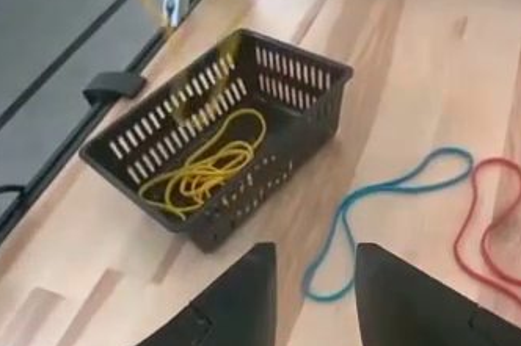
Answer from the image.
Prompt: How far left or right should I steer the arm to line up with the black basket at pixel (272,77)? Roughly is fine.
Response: 0.01 m left.

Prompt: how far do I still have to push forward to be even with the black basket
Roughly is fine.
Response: About 0.29 m.

